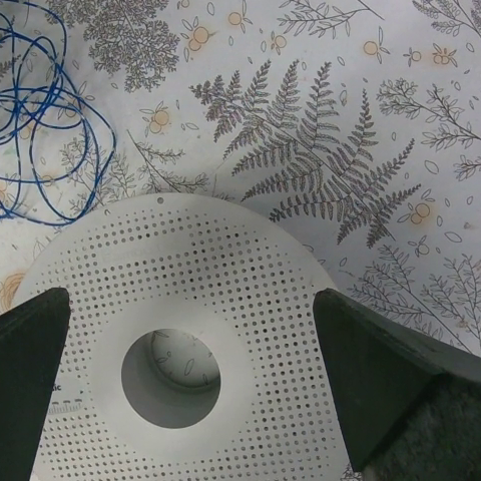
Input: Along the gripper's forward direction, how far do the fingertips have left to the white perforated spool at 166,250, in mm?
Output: 64 mm or so.
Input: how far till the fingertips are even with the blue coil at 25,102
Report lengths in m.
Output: It's 0.20 m.
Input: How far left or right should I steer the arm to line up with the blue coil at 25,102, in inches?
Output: From here, 5 in left.
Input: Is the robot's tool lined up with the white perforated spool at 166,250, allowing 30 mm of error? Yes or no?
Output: No.
